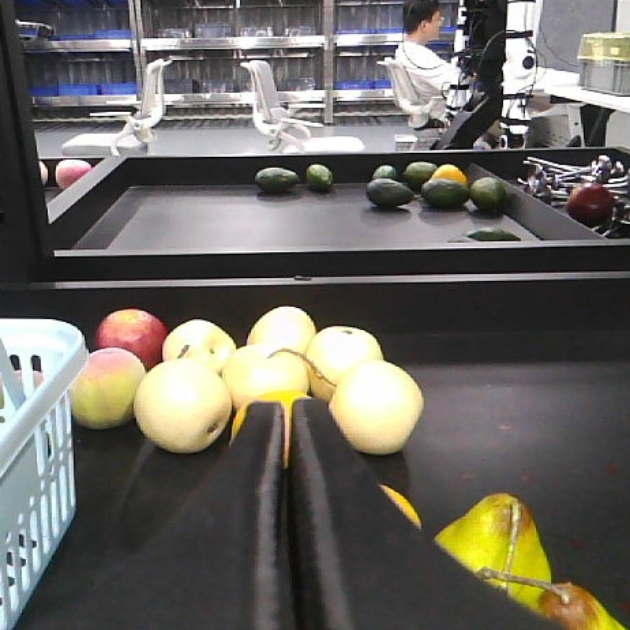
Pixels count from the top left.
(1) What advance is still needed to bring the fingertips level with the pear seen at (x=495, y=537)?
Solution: about 21.6 cm
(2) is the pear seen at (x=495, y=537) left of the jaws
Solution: no
